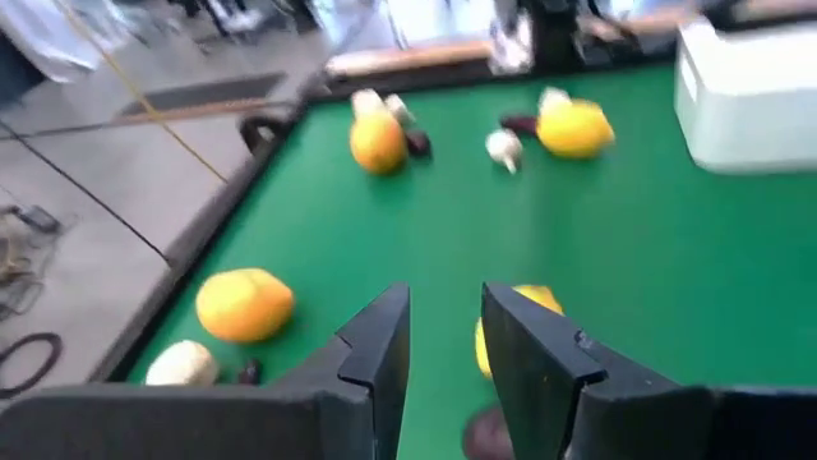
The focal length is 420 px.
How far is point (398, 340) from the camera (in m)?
0.078
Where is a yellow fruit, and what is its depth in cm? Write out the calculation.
Location: (245, 300)
Opposite edges: (195, 305), (292, 305)
Size in the image = 292 - 195 = 97 px
True size ~ 7.4 cm
Depth = focal length * true size / size in the image = 420 * 7.4 / 97 = 32.0 cm
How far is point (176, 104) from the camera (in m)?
3.212
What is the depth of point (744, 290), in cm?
27.7
